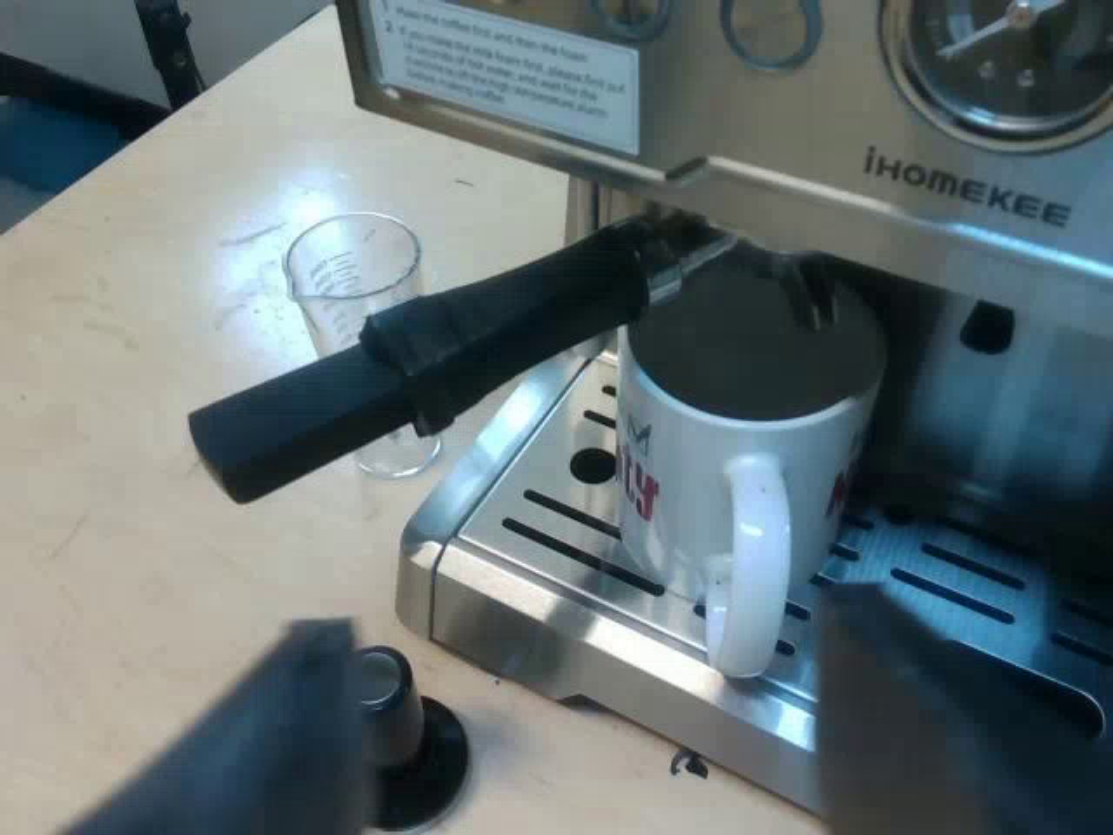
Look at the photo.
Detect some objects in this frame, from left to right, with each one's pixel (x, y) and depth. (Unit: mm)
black portafilter: [322, 736], 106 mm
clear measuring glass: [341, 270], 430 mm
black coffee tamper: [416, 754], 367 mm
black portafilter: [421, 362], 250 mm
white mug: [741, 427], 298 mm
silver espresso machine: [950, 162], 202 mm

